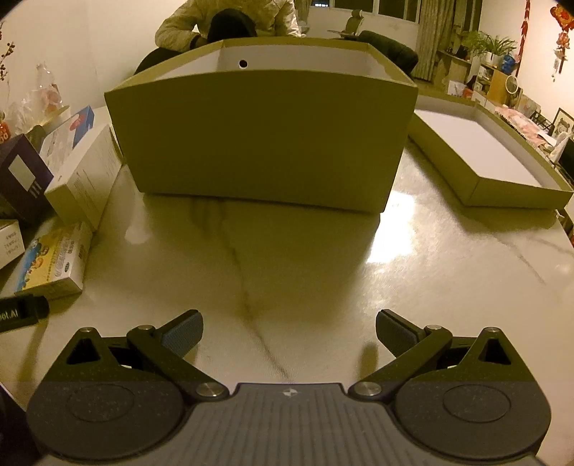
In camera coordinates, pixel (71,207) has a depth of 17cm.
Between pixel (285,84) and the open storage box at pixel (261,136), the object deeper in the scene is the open storage box at pixel (261,136).
Along the camera's viewing axis, pixel (202,125) is 16cm out.
The range from the camera to pixel (402,310) is 16cm.
Checking pixel (243,298) against pixel (469,92), the one with less depth is pixel (243,298).
Measured point to point, the open storage box at pixel (261,136) and pixel (209,183) are 6cm apart.
